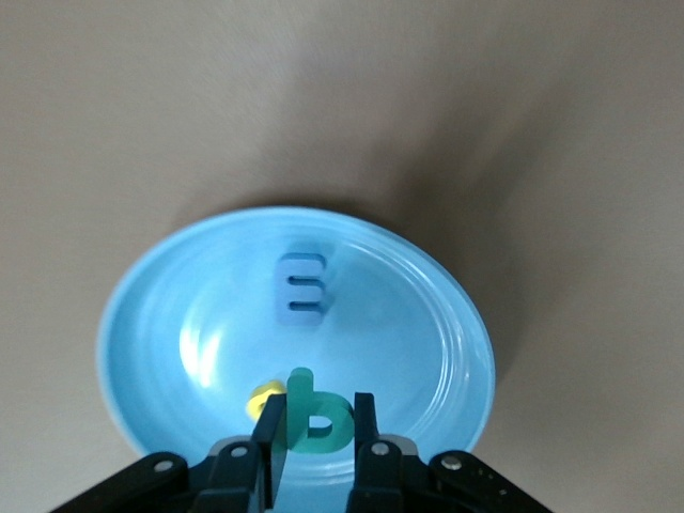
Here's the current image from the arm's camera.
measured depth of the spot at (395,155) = 0.185 m.
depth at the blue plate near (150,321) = 0.213 m.
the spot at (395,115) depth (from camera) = 0.179 m.
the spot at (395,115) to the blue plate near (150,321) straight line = 0.158 m.
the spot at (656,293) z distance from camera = 0.210 m.
